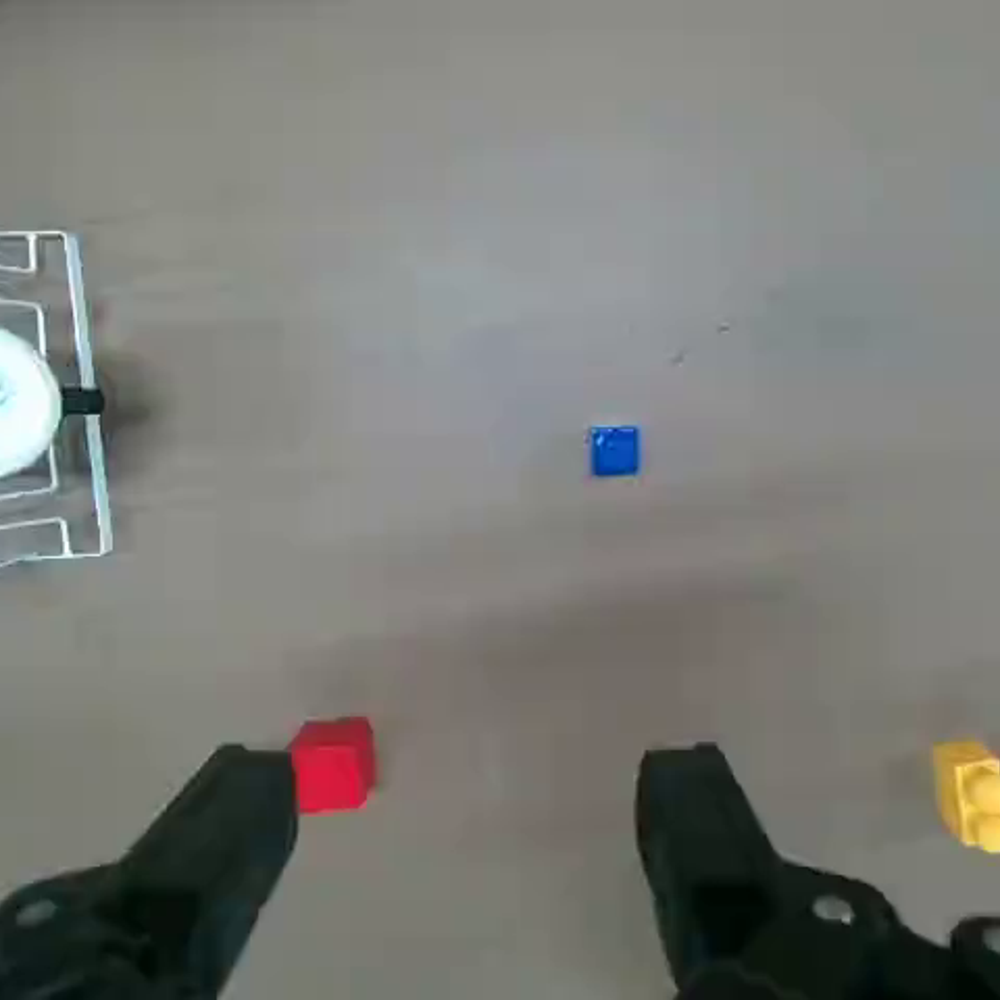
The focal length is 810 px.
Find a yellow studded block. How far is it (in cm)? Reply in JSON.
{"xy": [976, 796], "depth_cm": 55.4}
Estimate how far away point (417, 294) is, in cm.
55.6
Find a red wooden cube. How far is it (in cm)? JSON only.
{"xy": [334, 763], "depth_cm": 54.5}
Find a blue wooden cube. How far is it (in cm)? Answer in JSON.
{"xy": [615, 451], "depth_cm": 54.0}
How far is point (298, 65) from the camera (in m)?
0.54
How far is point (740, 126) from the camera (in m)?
0.54
